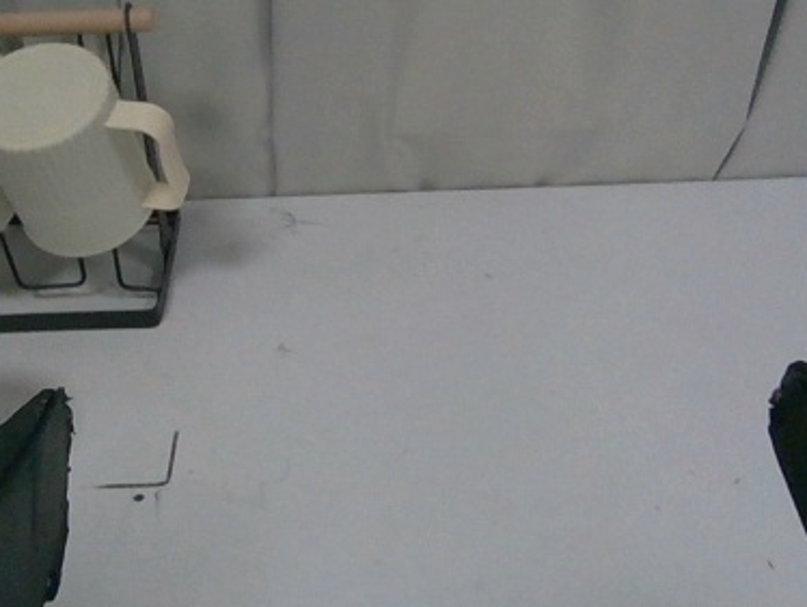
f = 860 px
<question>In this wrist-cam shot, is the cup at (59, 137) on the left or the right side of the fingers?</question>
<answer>I'd say left.</answer>
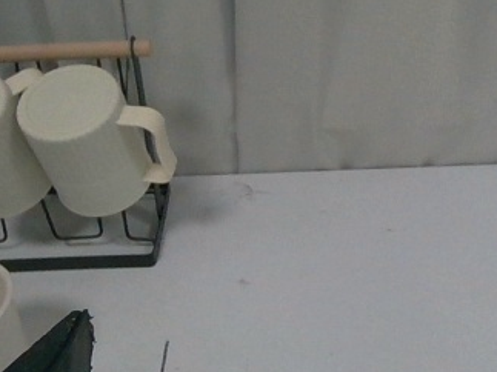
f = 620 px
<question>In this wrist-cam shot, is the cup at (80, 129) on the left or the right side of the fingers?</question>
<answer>I'd say left.</answer>
